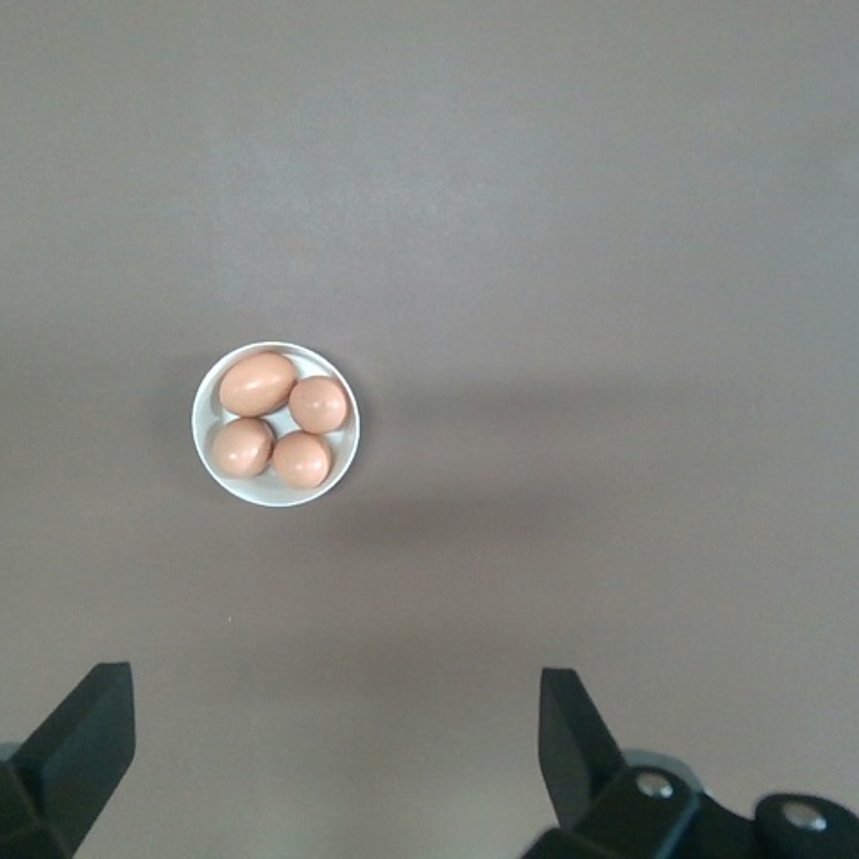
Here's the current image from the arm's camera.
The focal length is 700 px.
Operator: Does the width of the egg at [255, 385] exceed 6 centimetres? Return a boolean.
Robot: false
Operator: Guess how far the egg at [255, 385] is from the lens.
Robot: approx. 0.490 metres
